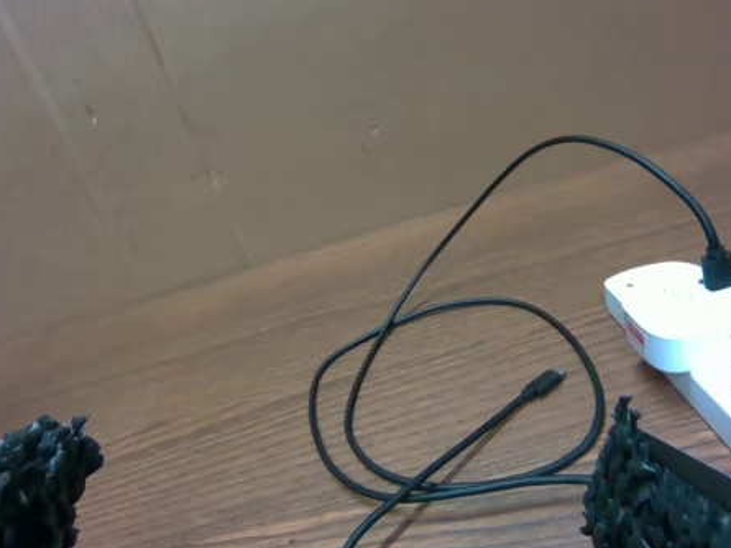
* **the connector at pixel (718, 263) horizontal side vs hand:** right
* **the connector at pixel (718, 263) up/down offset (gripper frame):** down by 0.048 m
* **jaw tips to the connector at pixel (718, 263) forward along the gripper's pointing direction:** 0.179 m
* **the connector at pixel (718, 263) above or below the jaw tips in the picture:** above
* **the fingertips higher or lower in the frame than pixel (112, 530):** higher
